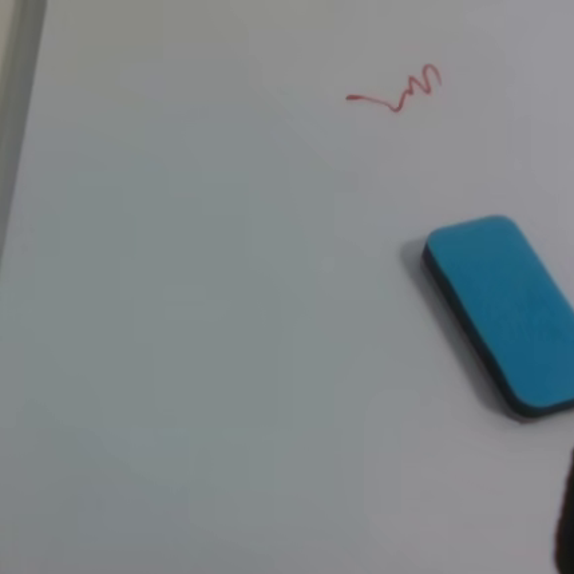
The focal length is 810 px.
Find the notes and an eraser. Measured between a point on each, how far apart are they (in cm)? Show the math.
Notes: at (407, 92), depth: about 50.2 cm
Eraser: at (511, 311), depth: about 39.1 cm
Offset in the image plane: about 13.7 cm
Depth offset = 50.2 - 39.1 = 11.1 cm
Straight-line distance = sqrt(offset in the image plane^2 + depth offset^2) = sqrt(13.7^2 + 11.1^2) = 17.6 cm
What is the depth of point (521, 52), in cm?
52.2
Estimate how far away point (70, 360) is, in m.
0.398
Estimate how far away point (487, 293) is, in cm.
39.7
